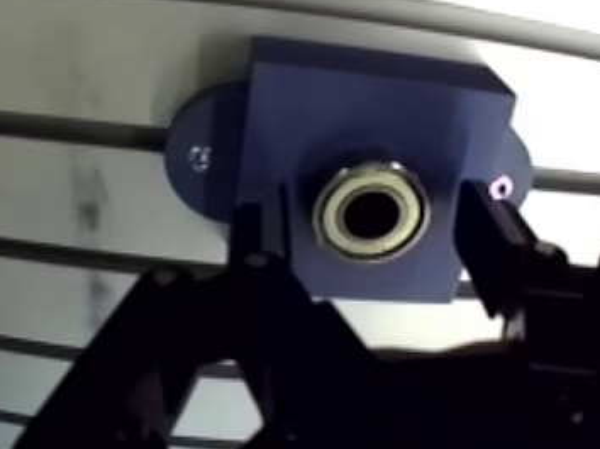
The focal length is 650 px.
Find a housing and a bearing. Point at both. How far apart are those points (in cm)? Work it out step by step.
Housing: at (368, 119), depth ≈ 17.5 cm
Bearing: at (336, 216), depth ≈ 17.8 cm
Offset in the image plane ≈ 2.8 cm
Depth offset = 17.8 − 17.5 = 0.3 cm
Distance = √(offset in the image plane² + depth offset²) = √(2.8² + 0.3²) = 2.8 cm
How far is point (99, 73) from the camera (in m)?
0.19
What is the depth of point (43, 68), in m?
0.19
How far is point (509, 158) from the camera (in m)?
0.20
